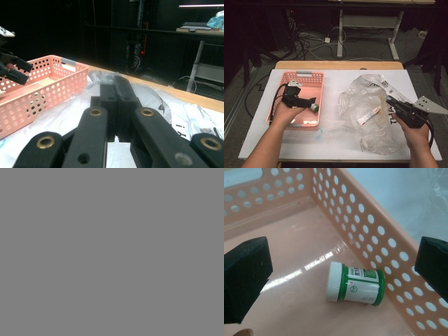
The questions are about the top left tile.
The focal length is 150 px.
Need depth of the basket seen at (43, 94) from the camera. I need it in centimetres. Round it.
It's roughly 35 centimetres from the lens.
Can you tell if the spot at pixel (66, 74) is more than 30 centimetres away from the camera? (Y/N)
Y
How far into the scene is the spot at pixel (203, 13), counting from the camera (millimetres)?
I'd estimate 1621 millimetres.
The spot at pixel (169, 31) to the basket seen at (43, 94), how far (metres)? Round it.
~0.97 metres
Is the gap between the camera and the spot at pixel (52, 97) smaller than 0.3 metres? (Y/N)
N
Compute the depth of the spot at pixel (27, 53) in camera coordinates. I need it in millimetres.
Its depth is about 1123 millimetres.
